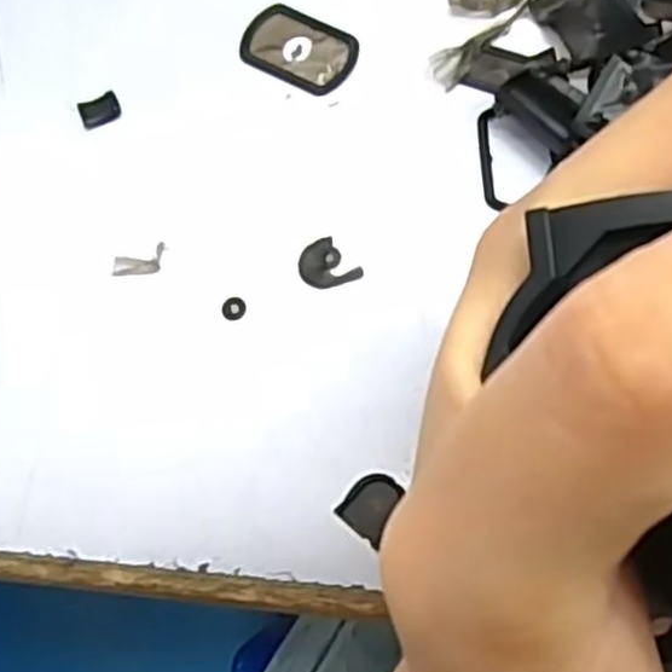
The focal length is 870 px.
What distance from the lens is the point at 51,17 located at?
0.193m

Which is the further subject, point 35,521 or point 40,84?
point 40,84

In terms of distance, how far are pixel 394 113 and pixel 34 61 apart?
0.079 metres

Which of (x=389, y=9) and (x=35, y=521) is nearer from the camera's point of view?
(x=35, y=521)

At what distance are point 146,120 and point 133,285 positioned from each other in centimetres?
3.6

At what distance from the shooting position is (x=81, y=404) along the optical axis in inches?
6.63

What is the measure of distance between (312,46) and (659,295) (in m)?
0.135

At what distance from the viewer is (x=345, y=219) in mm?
175

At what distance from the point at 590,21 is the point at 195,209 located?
9.2cm

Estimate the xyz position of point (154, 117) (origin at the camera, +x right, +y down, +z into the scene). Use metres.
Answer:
(-0.038, -0.046, 0.183)

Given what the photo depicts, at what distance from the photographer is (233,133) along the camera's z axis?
7.10 inches

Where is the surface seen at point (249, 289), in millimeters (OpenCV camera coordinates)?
(-17, -9, 172)

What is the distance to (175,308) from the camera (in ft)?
0.565

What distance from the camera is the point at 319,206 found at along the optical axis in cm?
17.6

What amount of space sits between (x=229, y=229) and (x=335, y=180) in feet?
0.077

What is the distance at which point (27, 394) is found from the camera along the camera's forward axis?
17.0cm

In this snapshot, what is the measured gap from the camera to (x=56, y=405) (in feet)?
0.553

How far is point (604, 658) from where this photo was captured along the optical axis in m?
0.083

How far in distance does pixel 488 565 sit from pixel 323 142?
12.1 centimetres

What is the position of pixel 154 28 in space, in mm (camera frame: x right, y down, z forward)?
(-40, -68, 190)
